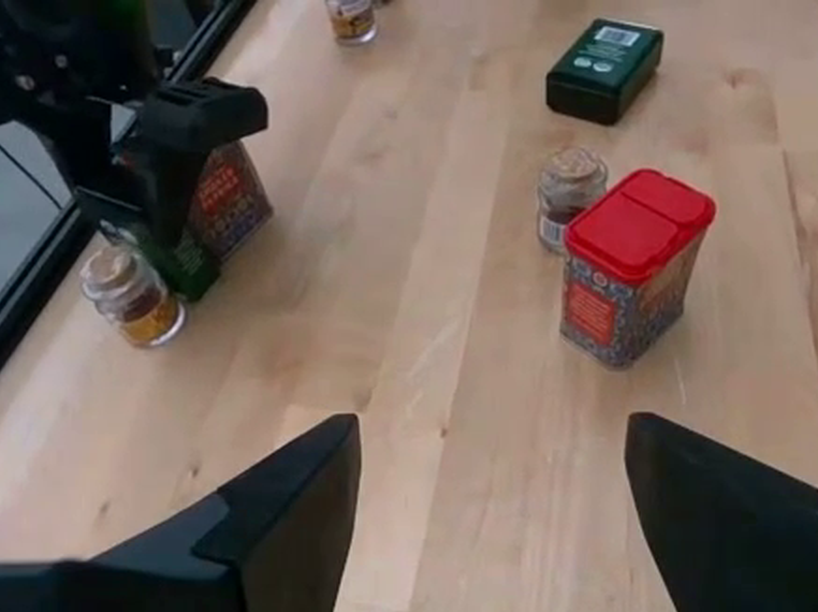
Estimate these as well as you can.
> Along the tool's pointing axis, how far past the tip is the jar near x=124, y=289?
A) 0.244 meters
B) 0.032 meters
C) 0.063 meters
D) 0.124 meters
A) 0.244 meters
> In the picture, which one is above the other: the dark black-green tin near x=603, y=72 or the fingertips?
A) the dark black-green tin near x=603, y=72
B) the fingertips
A) the dark black-green tin near x=603, y=72
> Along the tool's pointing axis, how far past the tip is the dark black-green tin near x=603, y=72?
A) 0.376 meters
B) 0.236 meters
A) 0.376 meters
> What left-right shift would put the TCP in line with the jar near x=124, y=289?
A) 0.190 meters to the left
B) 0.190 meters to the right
A) 0.190 meters to the left
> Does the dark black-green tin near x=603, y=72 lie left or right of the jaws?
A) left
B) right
B) right
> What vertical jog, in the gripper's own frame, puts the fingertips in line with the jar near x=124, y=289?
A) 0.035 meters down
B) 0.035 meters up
A) 0.035 meters down
